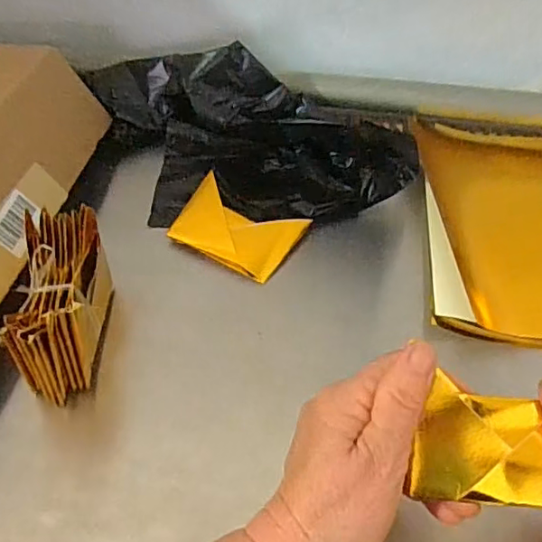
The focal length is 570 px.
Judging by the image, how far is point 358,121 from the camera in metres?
0.507

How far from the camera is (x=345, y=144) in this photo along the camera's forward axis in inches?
20.33

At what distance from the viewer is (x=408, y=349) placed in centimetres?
27.9

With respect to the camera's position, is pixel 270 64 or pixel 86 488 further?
pixel 270 64

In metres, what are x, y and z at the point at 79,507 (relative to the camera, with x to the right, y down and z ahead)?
(-0.111, 0.136, 0.330)

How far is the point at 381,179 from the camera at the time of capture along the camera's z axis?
1.620ft

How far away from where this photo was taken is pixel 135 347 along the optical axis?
0.412 meters

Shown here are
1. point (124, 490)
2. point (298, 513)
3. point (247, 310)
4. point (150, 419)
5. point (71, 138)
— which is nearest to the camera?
point (298, 513)

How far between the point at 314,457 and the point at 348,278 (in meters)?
0.216

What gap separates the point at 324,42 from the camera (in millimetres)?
591

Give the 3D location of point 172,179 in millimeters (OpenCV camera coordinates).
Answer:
(-90, -84, 526)

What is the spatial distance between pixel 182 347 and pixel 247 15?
361 mm

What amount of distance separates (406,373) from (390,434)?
0.030 meters

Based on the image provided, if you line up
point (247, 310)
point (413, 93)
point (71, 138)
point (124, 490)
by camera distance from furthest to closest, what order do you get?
point (413, 93), point (71, 138), point (247, 310), point (124, 490)

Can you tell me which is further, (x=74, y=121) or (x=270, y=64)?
(x=270, y=64)

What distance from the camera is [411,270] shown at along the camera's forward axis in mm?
455

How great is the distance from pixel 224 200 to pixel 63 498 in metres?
0.267

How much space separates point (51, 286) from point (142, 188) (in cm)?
17.7

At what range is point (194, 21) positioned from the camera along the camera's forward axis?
603mm

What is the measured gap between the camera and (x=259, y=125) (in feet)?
1.727

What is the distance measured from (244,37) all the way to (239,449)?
0.432 metres

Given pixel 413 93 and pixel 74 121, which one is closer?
pixel 74 121

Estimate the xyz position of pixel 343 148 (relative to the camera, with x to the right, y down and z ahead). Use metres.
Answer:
(0.066, -0.111, 0.518)
